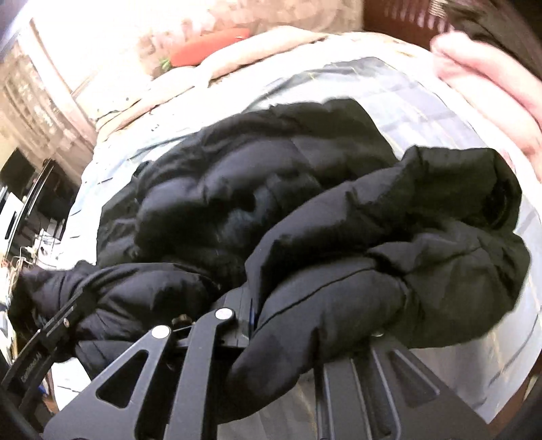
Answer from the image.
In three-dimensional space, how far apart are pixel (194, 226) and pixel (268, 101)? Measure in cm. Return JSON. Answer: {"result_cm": 45.6}
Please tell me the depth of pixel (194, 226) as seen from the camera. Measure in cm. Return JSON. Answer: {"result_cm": 20.7}
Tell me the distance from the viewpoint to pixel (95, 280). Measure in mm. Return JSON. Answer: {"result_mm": 169}
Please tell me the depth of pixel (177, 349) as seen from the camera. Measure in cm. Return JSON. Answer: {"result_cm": 7.2}
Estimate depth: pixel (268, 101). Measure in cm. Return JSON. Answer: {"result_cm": 50.9}
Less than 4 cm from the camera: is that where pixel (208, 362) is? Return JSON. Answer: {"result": false}
